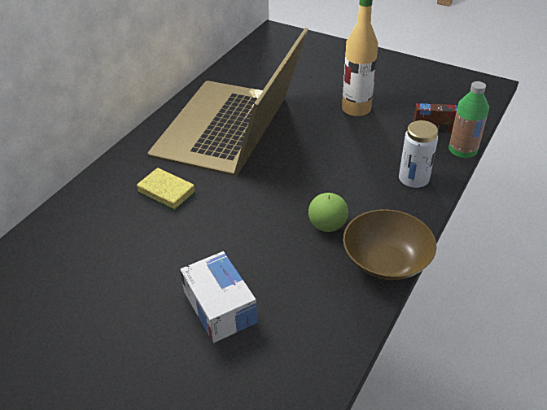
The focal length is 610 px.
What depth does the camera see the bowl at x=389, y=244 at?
1.24 m
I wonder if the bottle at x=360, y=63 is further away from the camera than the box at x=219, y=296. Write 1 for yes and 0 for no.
1
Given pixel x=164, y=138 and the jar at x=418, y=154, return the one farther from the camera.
pixel x=164, y=138
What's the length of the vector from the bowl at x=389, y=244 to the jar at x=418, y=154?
0.21 m
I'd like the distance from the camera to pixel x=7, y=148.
1.22 m
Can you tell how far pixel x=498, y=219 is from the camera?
2.25 m
